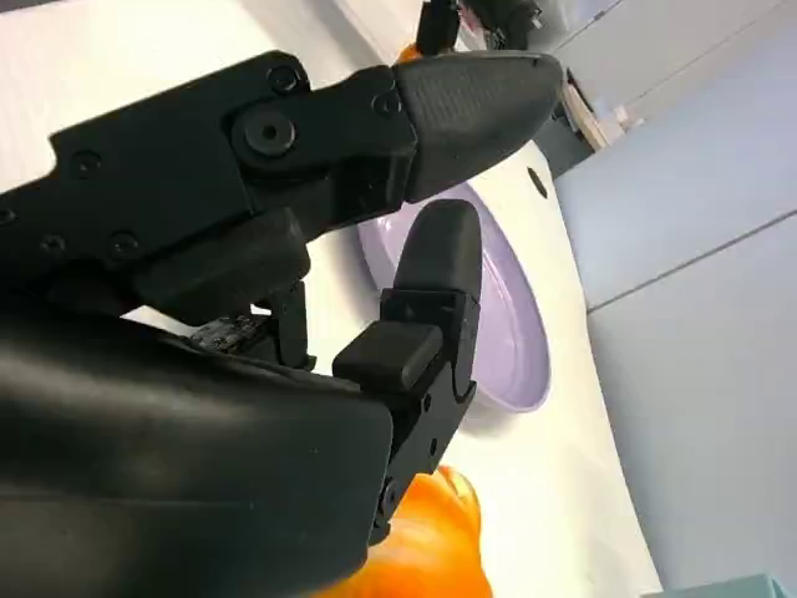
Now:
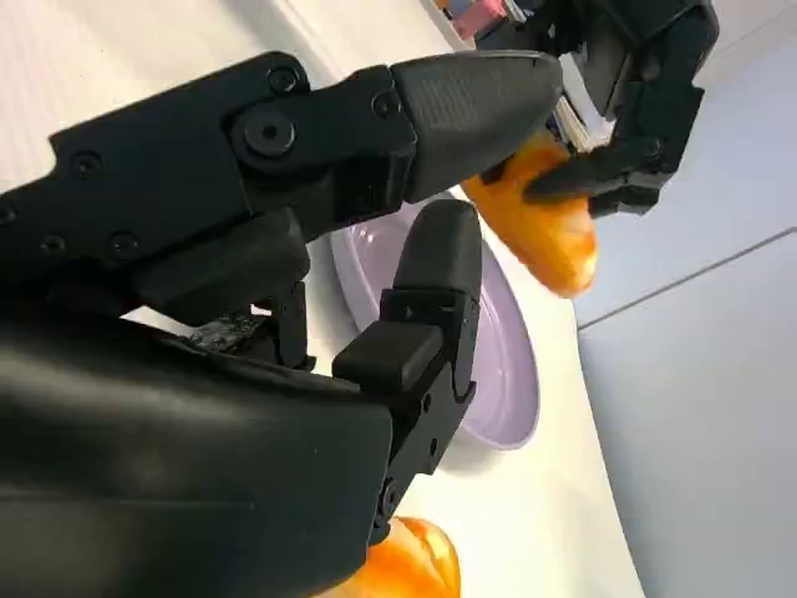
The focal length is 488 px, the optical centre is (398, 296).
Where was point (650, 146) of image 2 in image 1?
moved
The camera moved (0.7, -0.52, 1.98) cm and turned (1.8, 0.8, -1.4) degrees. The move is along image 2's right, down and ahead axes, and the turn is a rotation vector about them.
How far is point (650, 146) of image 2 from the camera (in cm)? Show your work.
Same point in image 1: it moved, so can't triangulate
Depth by eye: about 18.8 cm
